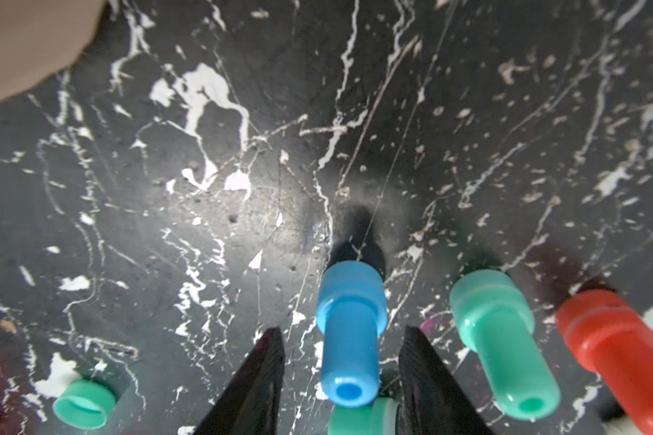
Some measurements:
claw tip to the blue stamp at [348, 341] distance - 0.3 inches
